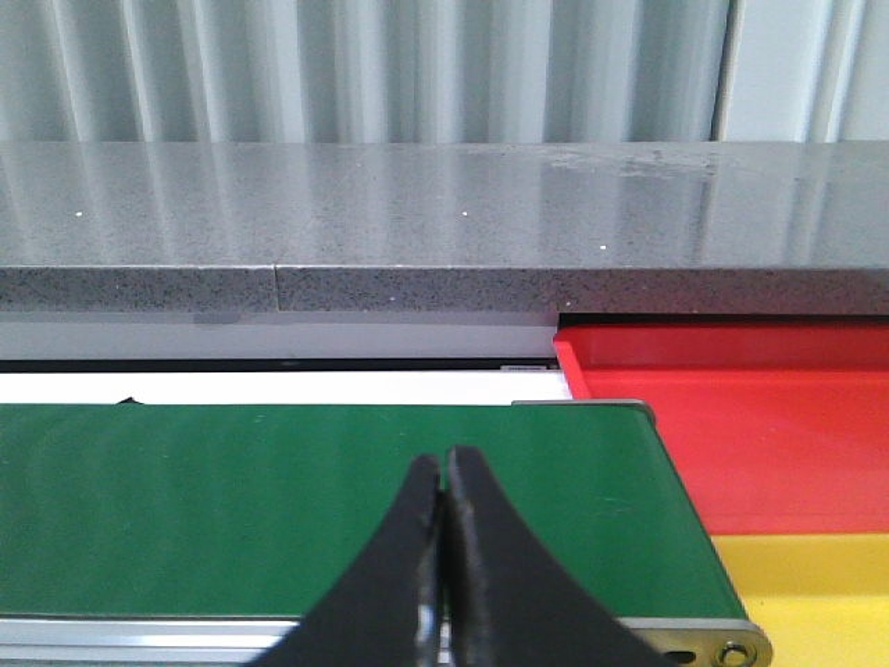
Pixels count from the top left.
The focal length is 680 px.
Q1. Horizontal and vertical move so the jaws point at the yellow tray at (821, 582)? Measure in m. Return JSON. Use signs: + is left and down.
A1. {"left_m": -0.182, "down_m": 0.165}

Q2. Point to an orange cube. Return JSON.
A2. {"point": null}

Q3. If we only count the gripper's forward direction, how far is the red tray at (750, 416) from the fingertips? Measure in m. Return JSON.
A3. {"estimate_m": 0.330}

